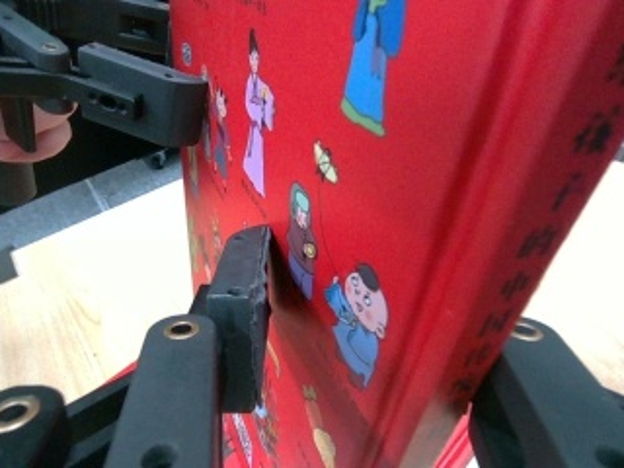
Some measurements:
Query: Is the surface at <305, 359> located more distant from the camera compared to the surface at <609, 215>?
Result: No
Query: What depth does the camera see the surface at <233, 61> at in cm? Reply in plain English.
Result: Around 9.6cm.
Query: How far away does the surface at <346, 201> sit from the point where this was shot in cm? Reply in plain English.
Result: Its depth is about 6.3cm.
Query: Estimate the distance between the camera and the surface at <326, 47>. (Unit: cm) Reply in plain English.
Result: Approximately 6.0cm.
Query: Need depth of the surface at <305, 248> from the camera. (Unit: cm) Reply in plain English.
Result: Maybe 8.0cm.
Query: i need the depth for the surface at <209, 429>
(Unit: cm) Reply in plain English.
Result: Close to 4.9cm.
